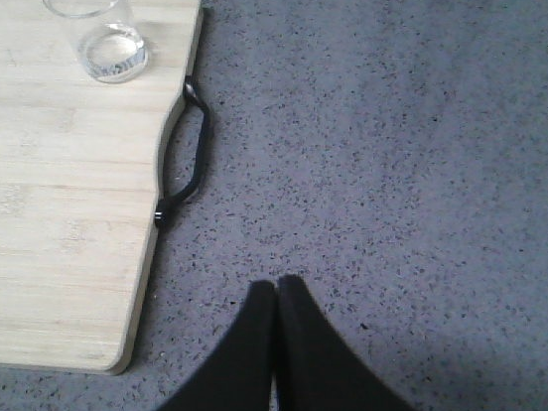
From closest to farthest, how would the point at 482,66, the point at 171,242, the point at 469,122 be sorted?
1. the point at 171,242
2. the point at 469,122
3. the point at 482,66

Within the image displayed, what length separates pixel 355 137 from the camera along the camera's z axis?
0.32m

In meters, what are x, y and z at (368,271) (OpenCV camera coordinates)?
(0.054, 0.038, 0.279)

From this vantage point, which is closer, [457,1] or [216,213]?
[216,213]

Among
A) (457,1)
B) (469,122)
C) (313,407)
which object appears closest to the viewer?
(313,407)

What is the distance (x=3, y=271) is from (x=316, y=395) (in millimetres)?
247

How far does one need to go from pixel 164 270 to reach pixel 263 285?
0.596ft

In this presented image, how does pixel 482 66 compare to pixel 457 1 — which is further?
pixel 457 1

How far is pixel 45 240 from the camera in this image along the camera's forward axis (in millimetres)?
274

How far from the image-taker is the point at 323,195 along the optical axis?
304mm

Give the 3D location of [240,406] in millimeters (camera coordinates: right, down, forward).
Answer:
(-5, 27, 68)

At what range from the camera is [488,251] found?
11.16 inches

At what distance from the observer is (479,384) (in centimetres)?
25.1

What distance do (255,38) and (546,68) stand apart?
0.21 metres

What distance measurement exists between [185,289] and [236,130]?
0.374ft

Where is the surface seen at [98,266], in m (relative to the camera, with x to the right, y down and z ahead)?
(-0.094, 0.033, 0.266)

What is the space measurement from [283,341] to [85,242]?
207 millimetres

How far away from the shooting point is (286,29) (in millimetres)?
374

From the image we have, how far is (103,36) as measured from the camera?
299 mm

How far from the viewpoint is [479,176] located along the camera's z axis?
1.009 ft

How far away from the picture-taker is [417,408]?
0.25 metres

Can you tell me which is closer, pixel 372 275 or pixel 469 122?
pixel 372 275

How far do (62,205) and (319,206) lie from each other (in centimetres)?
15.1
